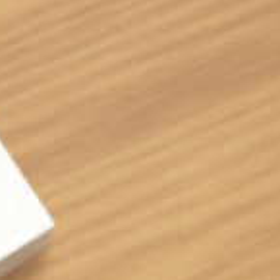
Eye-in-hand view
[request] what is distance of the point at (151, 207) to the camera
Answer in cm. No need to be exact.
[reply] about 21 cm
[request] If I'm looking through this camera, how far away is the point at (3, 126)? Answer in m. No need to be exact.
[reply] about 0.21 m
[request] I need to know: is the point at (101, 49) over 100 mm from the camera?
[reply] yes
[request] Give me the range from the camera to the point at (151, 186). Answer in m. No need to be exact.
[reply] about 0.21 m
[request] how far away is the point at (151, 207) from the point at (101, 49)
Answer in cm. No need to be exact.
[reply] about 5 cm
